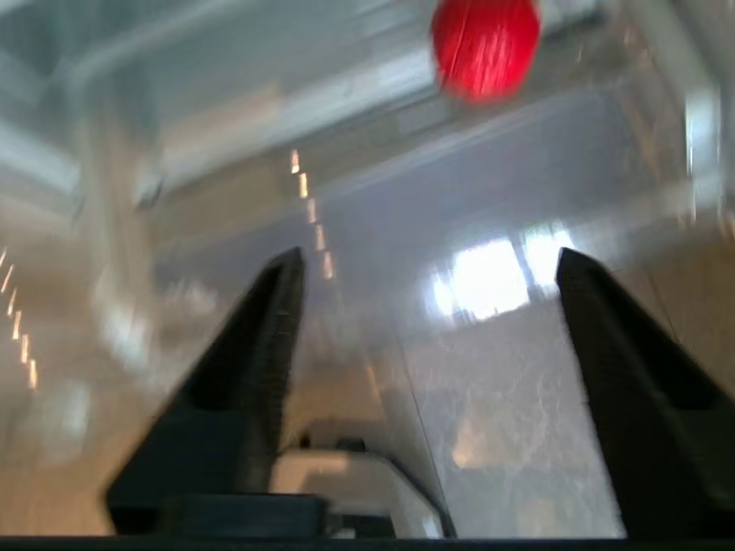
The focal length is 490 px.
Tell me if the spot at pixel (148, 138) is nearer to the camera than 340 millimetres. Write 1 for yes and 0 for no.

0

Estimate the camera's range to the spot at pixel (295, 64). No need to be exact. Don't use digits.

four hundred thirty millimetres

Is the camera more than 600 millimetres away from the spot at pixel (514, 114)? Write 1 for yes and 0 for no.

0

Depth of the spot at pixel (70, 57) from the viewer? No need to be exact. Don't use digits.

three hundred eighty-eight millimetres

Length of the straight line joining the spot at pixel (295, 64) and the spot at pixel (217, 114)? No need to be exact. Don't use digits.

eighty-three millimetres

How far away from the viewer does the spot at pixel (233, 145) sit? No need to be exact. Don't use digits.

four hundred seventy-one millimetres

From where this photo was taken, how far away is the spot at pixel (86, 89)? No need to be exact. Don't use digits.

four hundred twelve millimetres

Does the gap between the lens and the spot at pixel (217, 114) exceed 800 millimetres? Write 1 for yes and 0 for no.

0

